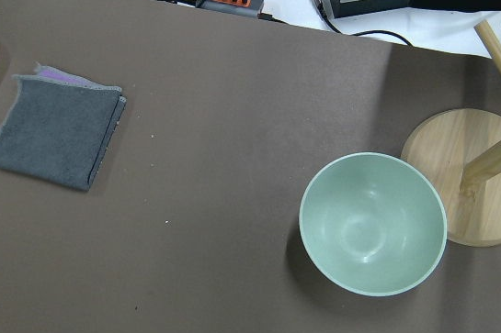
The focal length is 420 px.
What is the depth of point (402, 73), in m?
0.50
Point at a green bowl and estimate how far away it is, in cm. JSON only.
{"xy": [374, 221], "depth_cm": 43.9}
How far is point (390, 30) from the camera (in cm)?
63.2
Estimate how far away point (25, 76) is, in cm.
50.4
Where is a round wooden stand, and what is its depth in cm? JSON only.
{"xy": [486, 216], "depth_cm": 43.6}
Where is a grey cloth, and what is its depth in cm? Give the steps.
Position in the image: (53, 135)
Endpoints: (41, 178), (72, 75)
Span in pixels = √((72 - 41)² + (178 - 75)²) = 108 px
Actual span ≈ 12.9 cm
Depth = focal length × actual span / span in pixels = 420 × 12.9 / 108 = 50.2 cm
